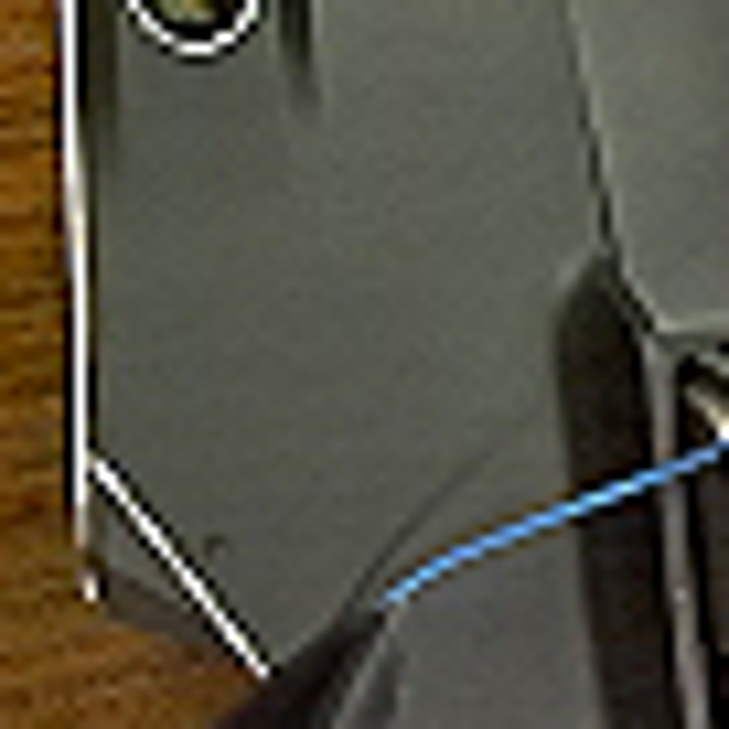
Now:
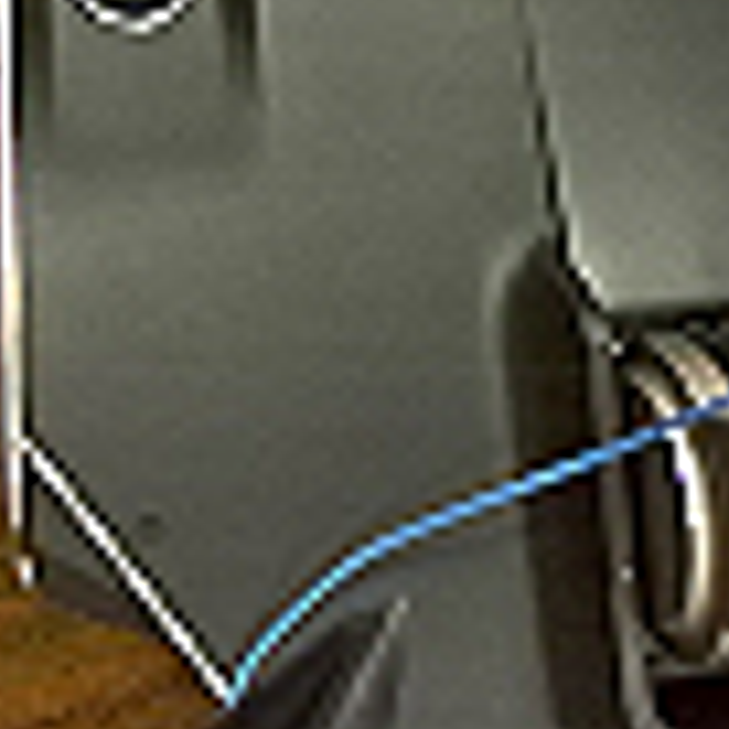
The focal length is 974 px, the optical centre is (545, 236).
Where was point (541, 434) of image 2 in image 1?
[595, 453]
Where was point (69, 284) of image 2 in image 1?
[135, 305]
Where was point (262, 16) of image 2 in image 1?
[317, 37]
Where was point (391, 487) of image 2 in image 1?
[447, 505]
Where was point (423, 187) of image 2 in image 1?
[477, 207]
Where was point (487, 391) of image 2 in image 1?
[542, 410]
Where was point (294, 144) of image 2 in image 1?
[351, 166]
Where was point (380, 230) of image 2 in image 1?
[436, 250]
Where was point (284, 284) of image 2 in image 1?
[342, 304]
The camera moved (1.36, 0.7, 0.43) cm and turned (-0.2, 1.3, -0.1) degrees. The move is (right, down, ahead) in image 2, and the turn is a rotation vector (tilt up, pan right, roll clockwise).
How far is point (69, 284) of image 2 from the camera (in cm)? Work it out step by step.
In image 1: (135, 305)
Lens distortion: small
Corrected for the turn = (135, 305) rotated by (0.2, -1.3, 0.1) degrees = (109, 302)
Shift in x = 109 - 69 = 40 px
Pixels from centre = 109 - 545 = -436 px
Depth = (focal length × move right - pixels from centre × move ahead) / shift = (974 × 1.36 - (-436) × 0.43) / 40 = (1324.64 - (-187.48)) / 40 = 1512.12 / 40 = 37.8 cm
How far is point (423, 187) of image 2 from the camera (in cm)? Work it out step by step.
In image 1: (477, 207)
Lens distortion: small
Corrected for the turn = (477, 207) rotated by (0.2, -1.3, 0.1) degrees = (455, 203)
Shift in x = 455 - 423 = 32 px
Pixels from centre = 455 - 545 = -90 px
Depth = (focal length × move right - pixels from centre × move ahead) / shift = (974 × 1.36 - (-90) × 0.43) / 32 = (1324.64 - (-38.7)) / 32 = 1363.34 / 32 = 42.6 cm
